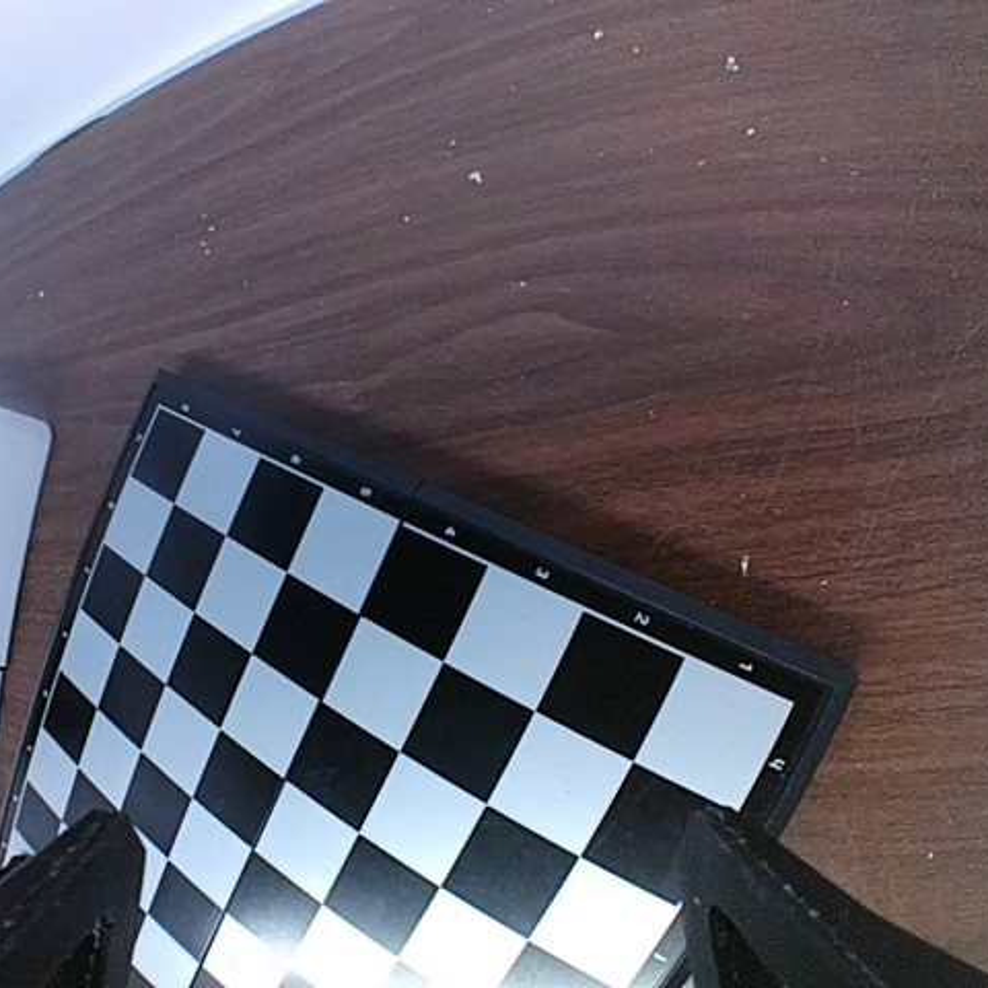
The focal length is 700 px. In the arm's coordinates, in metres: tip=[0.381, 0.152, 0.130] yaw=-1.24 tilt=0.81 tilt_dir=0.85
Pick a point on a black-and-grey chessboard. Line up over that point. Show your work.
Black-and-grey chessboard: pixel (410, 742)
Where the gripper would land: (580, 769)
Error right in the picture ~ -0.052 m
Error up in the picture ~ 0.008 m
Picture right, in the arm's axes = (cos(yaw), sin(yaw)) = (cos(-1.24), sin(-1.24)) = (0.325, -0.946)
Picture up, in the arm's axes = (-sin(yaw), cos(yaw)) = (0.946, 0.325)
Move = error right * picture right + error up * picture up = -0.052 * (0.325, -0.946) + 0.008 * (0.946, 0.325) = (-0.009, 0.052) m
New position = tip + move = (0.381, 0.152) + (-0.009, 0.052) = (0.372, 0.204) m
Length of the move = sqrt((-0.009)**2 + 0.052**2) = 0.053 m
Lined up before moving (within 0.02 m)? 0.053 >= 0.02, so no
